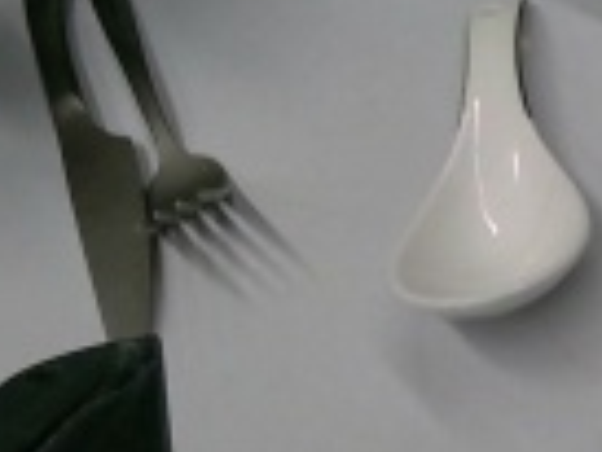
Q1. Would you say point (362, 173) or point (485, 419) is farther from the camera?
A1. point (362, 173)

Q2. Would you say point (199, 405) or point (59, 94) is farther from the camera?
A2. point (59, 94)

Q3. Would you say point (305, 120) or point (287, 313) is farther from the camera?
A3. point (305, 120)

Q4. In this picture, how far from the camera is point (283, 331) (inches)?
A4. 8.8

Q5. Please give distance of point (485, 419) from point (362, 173). Measure in inches.
A5. 3.4

